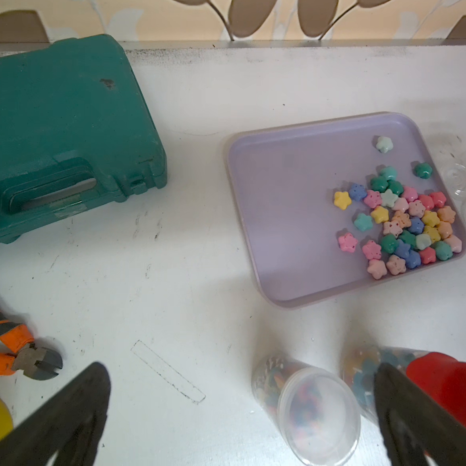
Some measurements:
The gripper's vertical error to the red lid @ (462, 387), expressed in its own frame, is 91 mm down.
The side-to-side move that centers the gripper on the red lid @ (462, 387) is 155 mm to the right.
Lining up the fingers on the green case @ (22, 139) means moving them 223 mm to the left and 41 mm up.
The depth at the green case @ (22, 139) is 269 mm.
The approach-axis offset between the TCP and the red lid @ (462, 387) is 57 mm.
The lateral shift required before the jaws line up with the lilac tray @ (289, 165) is 66 mm to the right.
